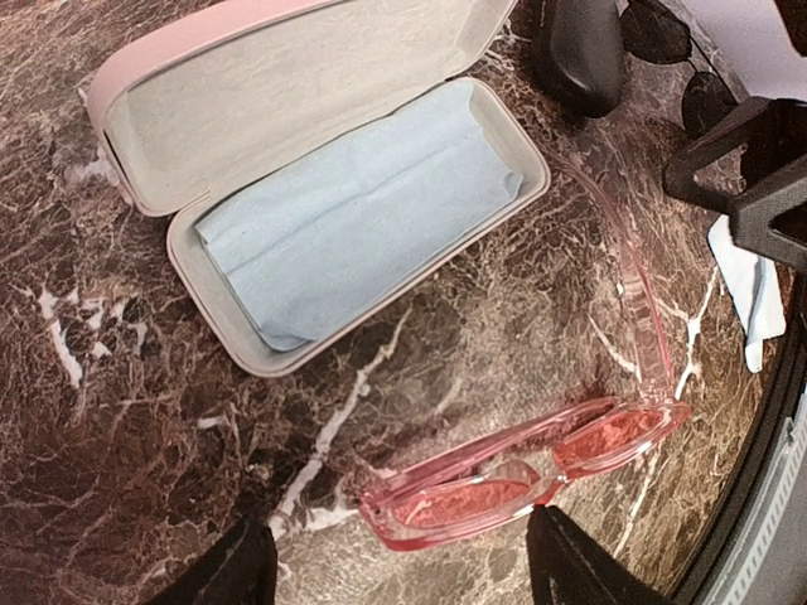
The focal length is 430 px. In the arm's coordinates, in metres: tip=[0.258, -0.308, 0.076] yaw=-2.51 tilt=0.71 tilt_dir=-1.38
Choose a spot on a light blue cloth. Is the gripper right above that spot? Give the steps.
Light blue cloth: pixel (318, 240)
Spot straight below the gripper: (343, 485)
Error right in the picture: about -0.011 m
Error up in the picture: about 0.091 m
Picture right, in the arm's axes = (cos(yaw), sin(yaw)) = (cos(-2.51), sin(-2.51)) = (-0.807, -0.590)
Picture up, in the arm's axes = (-sin(yaw), cos(yaw)) = (0.590, -0.807)
Move = error right * picture right + error up * picture up = -0.011 * (-0.807, -0.590) + 0.091 * (0.590, -0.807) = (0.063, -0.067) m
Goal = tip + move = (0.258, -0.308) + (0.063, -0.067) = (0.321, -0.375) m
Distance to move = sqrt(0.063^2 + (-0.067)^2) = 0.092 m
Lined up (within 0.02 m)? 0.092 >= 0.02, so no
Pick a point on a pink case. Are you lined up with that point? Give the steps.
Pink case: pixel (300, 72)
Spot straight below the gripper: (343, 485)
Error right in the picture: about -0.027 m
Error up in the picture: about 0.141 m
Picture right, in the arm's axes = (cos(yaw), sin(yaw)) = (cos(-2.51), sin(-2.51)) = (-0.807, -0.590)
Picture up, in the arm's axes = (-sin(yaw), cos(yaw)) = (0.590, -0.807)
Move = error right * picture right + error up * picture up = -0.027 * (-0.807, -0.590) + 0.141 * (0.590, -0.807) = (0.105, -0.098) m
Goal = tip + move = (0.258, -0.308) + (0.105, -0.098) = (0.363, -0.406) m
Distance to move = sqrt(0.105^2 + (-0.098)^2) = 0.144 m
Lined up (within 0.02 m)? 0.144 >= 0.02, so no
